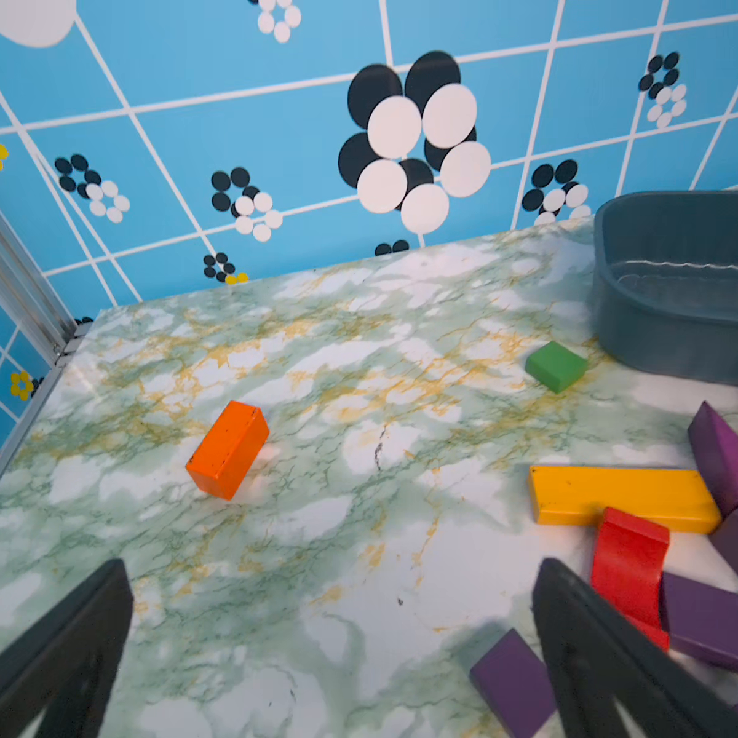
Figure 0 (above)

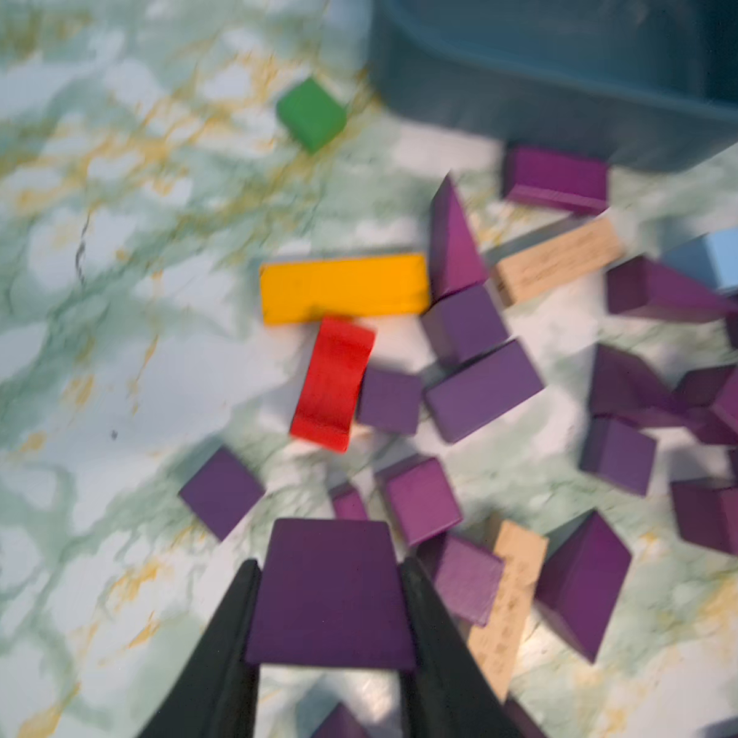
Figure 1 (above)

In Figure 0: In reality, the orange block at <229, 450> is 3.9 centimetres wide.
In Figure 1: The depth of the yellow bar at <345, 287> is 22.1 centimetres.
